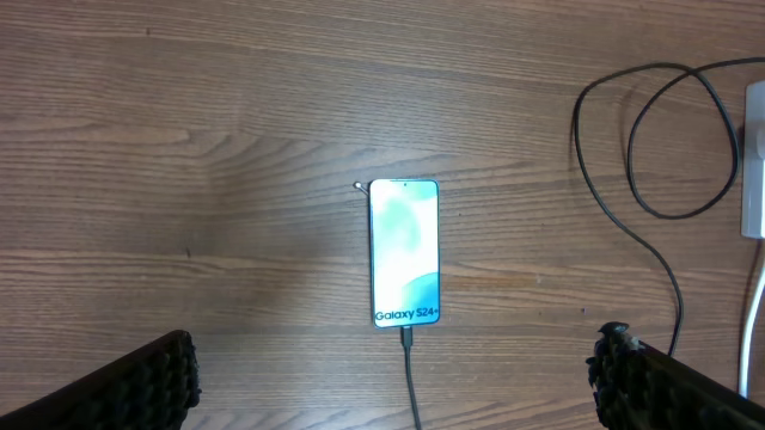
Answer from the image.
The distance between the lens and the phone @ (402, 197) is 41.2 centimeters.
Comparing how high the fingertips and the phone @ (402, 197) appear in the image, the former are lower.
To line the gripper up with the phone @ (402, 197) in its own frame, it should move 2.0 centimeters to the right and 9.2 centimeters down.
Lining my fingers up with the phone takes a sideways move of 2.0 centimeters to the right.
